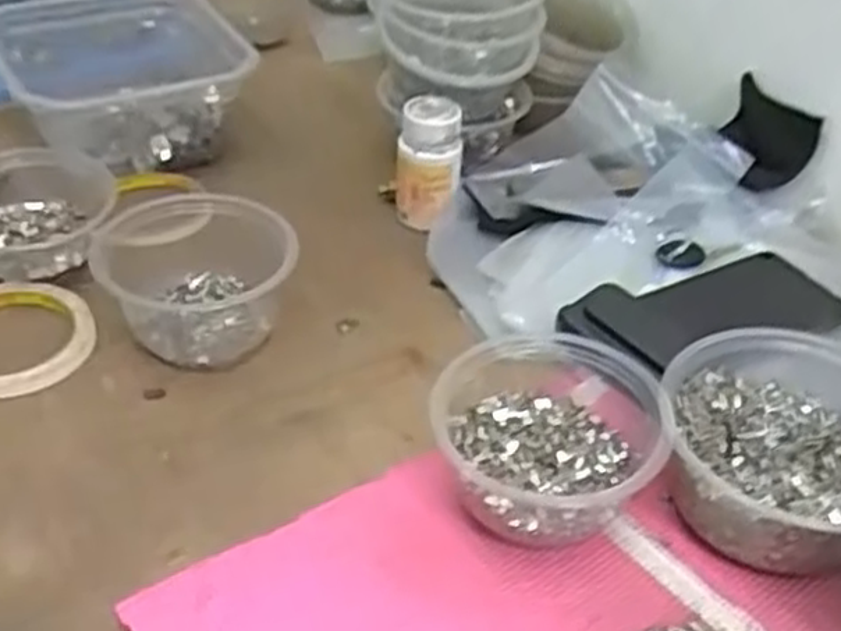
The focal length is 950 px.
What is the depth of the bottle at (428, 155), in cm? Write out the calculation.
Opposite edges: (431, 95), (424, 232)
Physical size ~ 9.7 cm
Size in the image = sqrt((431 - 424)**2 + (232 - 95)**2) = 137 px
Distance = focal length * physical size / size in the image = 950 * 9.7 / 137 = 67.3 cm
